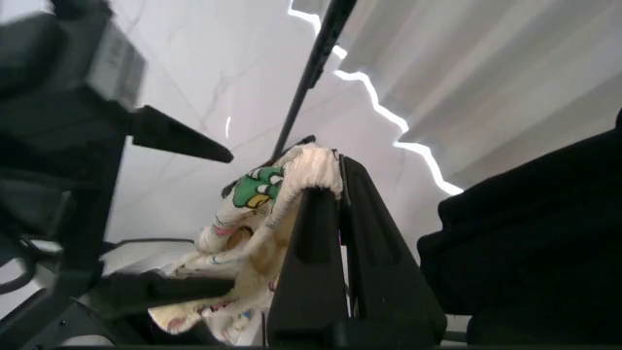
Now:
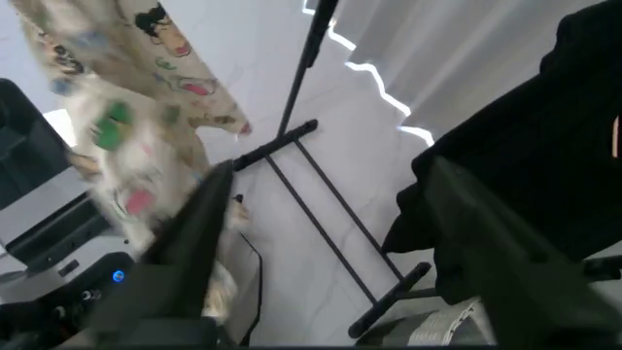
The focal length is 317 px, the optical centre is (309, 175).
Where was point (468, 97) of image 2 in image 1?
[473, 113]
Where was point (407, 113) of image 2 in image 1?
[405, 127]
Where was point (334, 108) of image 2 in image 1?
[327, 123]
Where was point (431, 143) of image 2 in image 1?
[432, 163]
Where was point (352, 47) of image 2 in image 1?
[343, 54]
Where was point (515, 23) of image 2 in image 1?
[531, 38]
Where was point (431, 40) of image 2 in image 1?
[433, 51]
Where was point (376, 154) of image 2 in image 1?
[373, 173]
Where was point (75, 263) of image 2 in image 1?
out of view
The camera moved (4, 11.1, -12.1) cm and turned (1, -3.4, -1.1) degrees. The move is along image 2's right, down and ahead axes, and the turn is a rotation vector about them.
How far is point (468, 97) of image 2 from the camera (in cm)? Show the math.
Same point in image 1: (473, 113)
Lens distortion: small
With the camera's turn undone = (473, 113) rotated by (-1, 3.4, 1.1) degrees = (498, 120)
Shift in x = 498 − 468 = 30 px
Pixels from centre = 498 − 309 = 189 px
Depth = (focal length × move right − pixels from centre × move ahead) ÷ shift = (317 × 4 − 189 × (-12.1)) ÷ 30 = (1268 − (-2286.9)) ÷ 30 = 3554.9 ÷ 30 = 118.5 cm
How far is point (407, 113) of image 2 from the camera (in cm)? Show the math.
Same point in image 1: (405, 127)
Lens distortion: small
With the camera's turn undone = (405, 127) rotated by (-1, 3.4, 1.1) degrees = (427, 134)
Shift in y = 134 − 113 = 21 px
Pixels from centre = 134 − 175 = -41 px
Depth = (focal length × move down − pixels from centre × move ahead) ÷ shift = (317 × 11.1 − (-41) × (-12.1)) ÷ 21 = (3518.7 − 496.1) ÷ 21 = 3022.6 ÷ 21 = 143.9 cm
